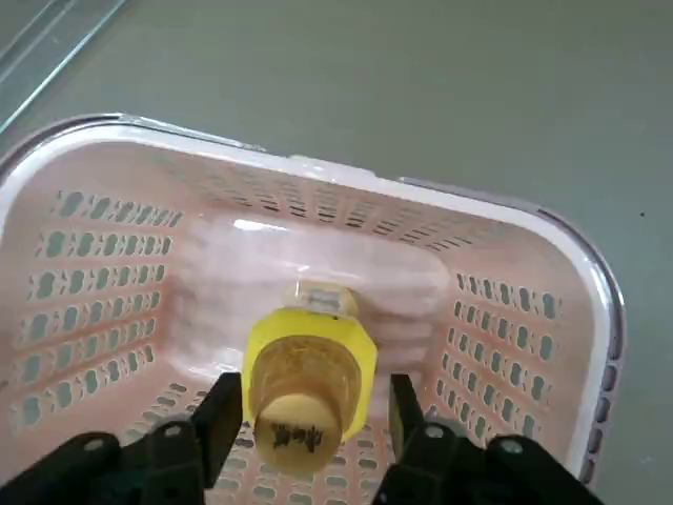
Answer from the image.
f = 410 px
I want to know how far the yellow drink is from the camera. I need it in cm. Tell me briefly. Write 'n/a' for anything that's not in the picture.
Roughly 15.4 centimetres.
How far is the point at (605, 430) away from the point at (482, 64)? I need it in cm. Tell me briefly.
Roughly 29.8 centimetres in a straight line.
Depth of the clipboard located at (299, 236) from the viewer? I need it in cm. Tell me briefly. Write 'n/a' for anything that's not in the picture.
n/a
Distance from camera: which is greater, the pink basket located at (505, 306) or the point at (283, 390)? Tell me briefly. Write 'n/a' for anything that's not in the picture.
Looks like the pink basket located at (505, 306).
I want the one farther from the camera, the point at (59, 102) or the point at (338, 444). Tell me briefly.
Farther: the point at (59, 102)
